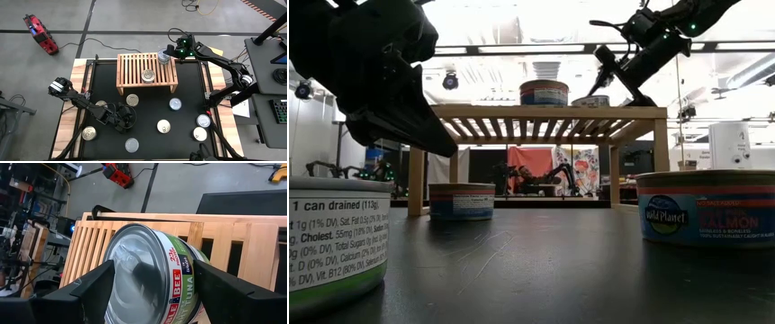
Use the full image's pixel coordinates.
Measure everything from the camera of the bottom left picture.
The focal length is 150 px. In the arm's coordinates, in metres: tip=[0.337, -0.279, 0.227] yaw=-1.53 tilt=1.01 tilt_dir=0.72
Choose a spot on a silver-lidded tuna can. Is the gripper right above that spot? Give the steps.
Silver-lidded tuna can: pixel (152, 279)
Where the gripper would land: (156, 268)
Error right in the image ≈ 0.009 m, ignoring height (the point only appears left of the landing spot because of the viewpoint)
Error up in the image ≈ -0.010 m
Image right, in the arm's axes = (cos(yaw), sin(yaw)) = (cos(-1.53), sin(-1.53)) = (0.041, -0.999)
Image up, in the arm's axes = (-sin(yaw), cos(yaw)) = (0.999, 0.041)
Move = error right × image right + error up × image up = 0.009 × (0.041, -0.999) + (-0.010) × (0.999, 0.041) = (-0.010, -0.009) m
New position = tip + move = (0.337, -0.279) + (-0.010, -0.009) = (0.327, -0.288) m
Length of the move = √((-0.010)² + (-0.009)²) = 0.013 m
Lined up (within 0.02 m)? 0.013 < 0.02, so yes
